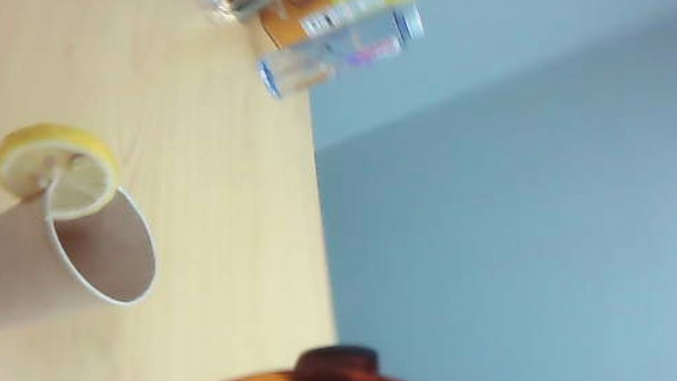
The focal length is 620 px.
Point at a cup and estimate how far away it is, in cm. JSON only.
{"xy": [32, 266], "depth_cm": 30.3}
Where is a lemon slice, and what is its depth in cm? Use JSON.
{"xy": [62, 157], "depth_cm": 30.1}
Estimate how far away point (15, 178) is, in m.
0.300
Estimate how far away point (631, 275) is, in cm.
191.0
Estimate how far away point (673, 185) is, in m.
2.051
